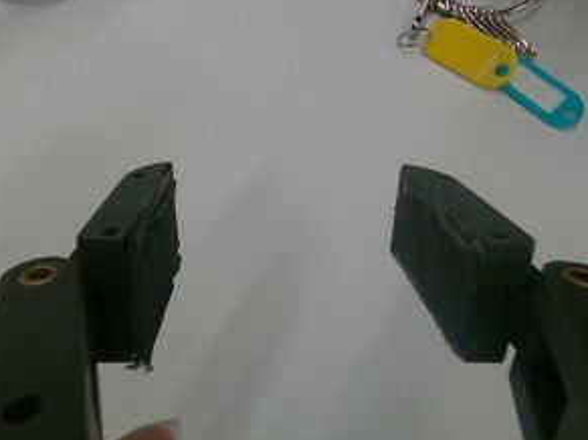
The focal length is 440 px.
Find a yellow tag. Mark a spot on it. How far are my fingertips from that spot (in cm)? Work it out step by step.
Where the fingertips would meet: pixel (278, 185), depth ≈ 10.8 cm
Yellow tag: pixel (461, 49), depth ≈ 22.3 cm
Ahead = object depth − fingertip depth = 22.3 − 10.8 = 11.5 cm
Right of the fingertips ≈ 9.9 cm
Down from the fingertips ≈ -7.4 cm
Total distance = √(ahead² + right² + down²) = √(11.5² + 9.9² + (-7.4)²) = 16.9 cm
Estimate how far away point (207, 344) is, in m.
0.16
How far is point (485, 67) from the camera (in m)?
0.22
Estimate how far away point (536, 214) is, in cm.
19.6
